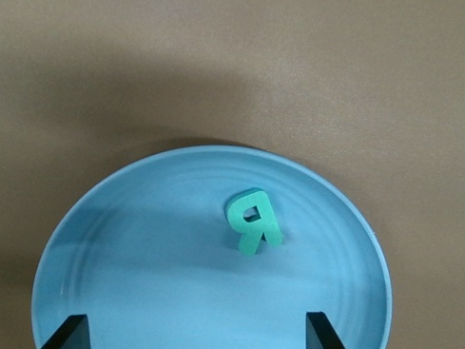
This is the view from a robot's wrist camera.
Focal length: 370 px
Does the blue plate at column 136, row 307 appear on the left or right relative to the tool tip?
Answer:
left
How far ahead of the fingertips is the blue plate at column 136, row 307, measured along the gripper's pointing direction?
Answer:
5.3 centimeters
